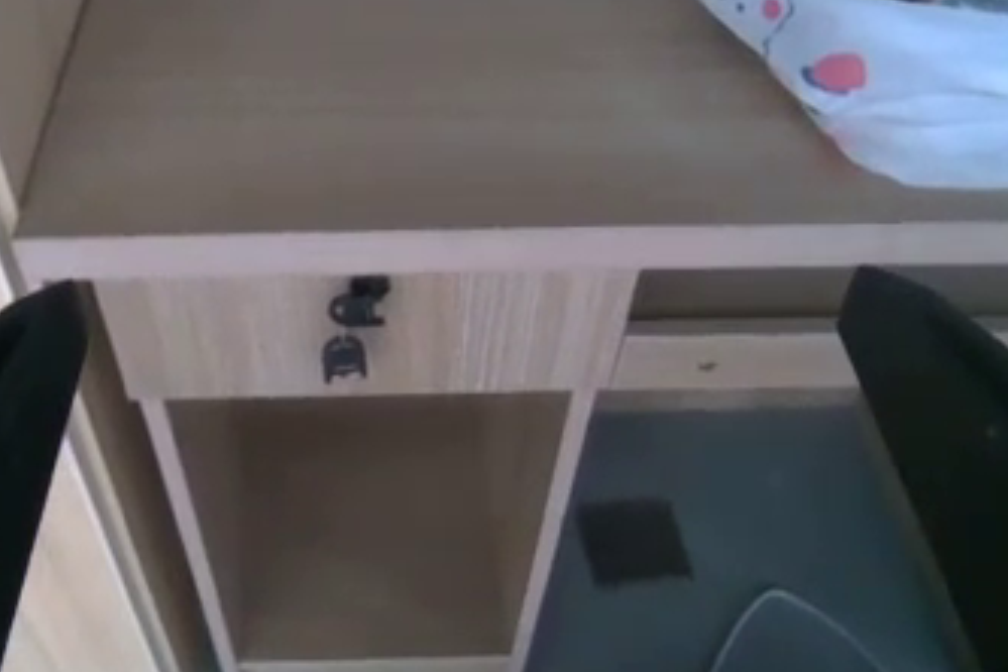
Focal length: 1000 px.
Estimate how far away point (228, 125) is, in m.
0.547
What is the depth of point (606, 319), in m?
0.562
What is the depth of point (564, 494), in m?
0.728
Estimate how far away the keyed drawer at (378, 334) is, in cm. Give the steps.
Actual span: about 29.2 cm
Edge pixels: (114, 340), (622, 330)
Span in pixels = sqrt((622 - 114)^2 + (340 - 330)^2) = 508 px
Distance = focal length * actual span / span in pixels = 1000 * 29.2 / 508 = 57.5 cm
